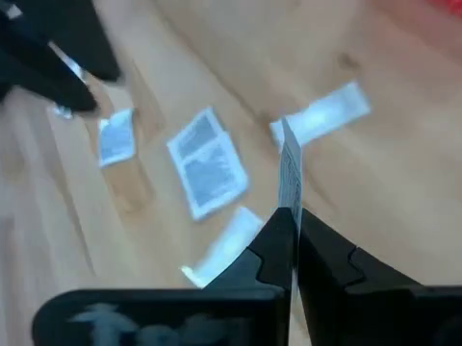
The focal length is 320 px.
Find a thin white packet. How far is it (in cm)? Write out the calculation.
Position in the image: (239, 234)
Opposite edges: (191, 281), (254, 215)
Size in pixels = sqrt((254 - 191)^2 + (281 - 215)^2) = 91 px
Real size ≈ 6.4 cm
Distance = focal length * real size / size in pixels = 320 * 6.4 / 91 = 22.5 cm
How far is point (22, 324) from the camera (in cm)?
28.8
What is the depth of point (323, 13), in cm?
22.3
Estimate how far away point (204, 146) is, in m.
0.242
